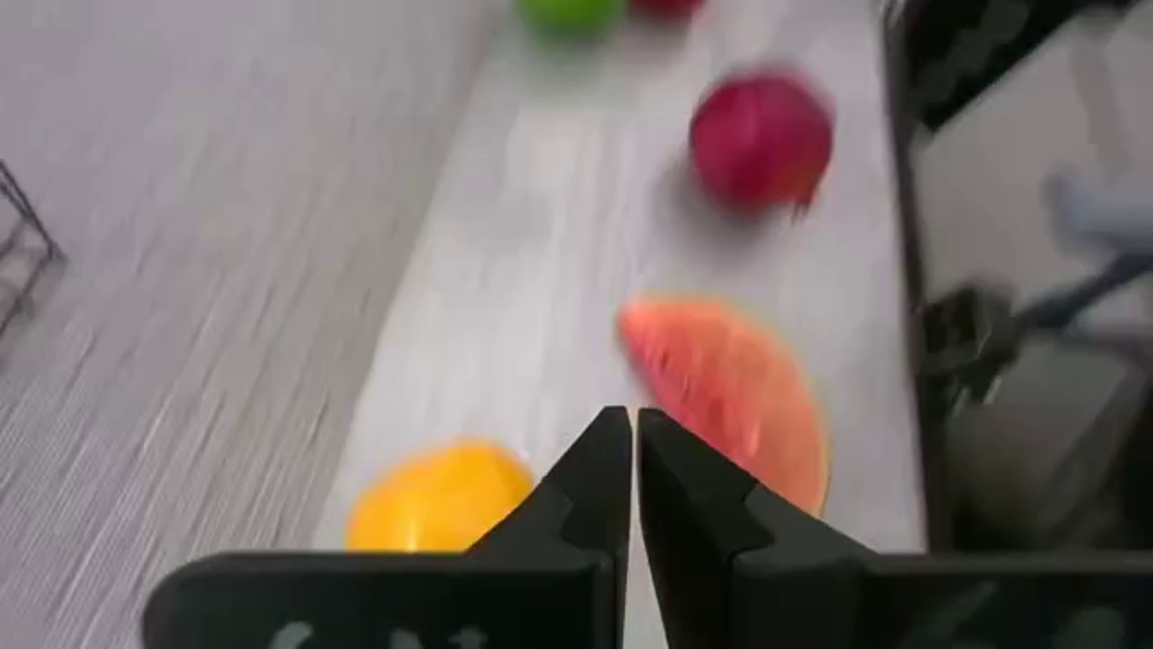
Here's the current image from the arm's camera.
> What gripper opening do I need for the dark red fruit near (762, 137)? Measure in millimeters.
Something like 82 millimeters.
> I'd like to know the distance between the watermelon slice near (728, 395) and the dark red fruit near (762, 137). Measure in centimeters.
Best guess: 14.4 centimeters.
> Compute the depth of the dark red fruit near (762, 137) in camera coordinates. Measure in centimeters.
Roughly 31.5 centimeters from the viewpoint.
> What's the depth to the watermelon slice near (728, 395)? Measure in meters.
About 0.274 meters from the camera.
